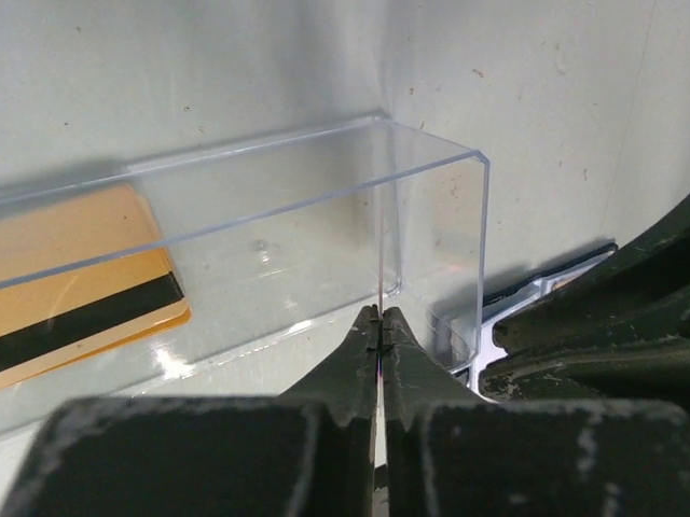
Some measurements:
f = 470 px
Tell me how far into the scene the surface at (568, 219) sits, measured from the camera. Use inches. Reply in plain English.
The range from the camera to the surface at (568, 219) is 11.0 inches.
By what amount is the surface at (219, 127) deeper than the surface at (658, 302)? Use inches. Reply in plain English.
The front-to-back separation from the surface at (658, 302) back to the surface at (219, 127) is 2.1 inches.
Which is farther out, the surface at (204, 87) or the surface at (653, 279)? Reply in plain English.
Of the surface at (204, 87) and the surface at (653, 279), the one with the larger depth is the surface at (204, 87).
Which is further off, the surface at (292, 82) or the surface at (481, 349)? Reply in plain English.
Looking at the surface at (292, 82) and the surface at (481, 349), the one further back is the surface at (481, 349).
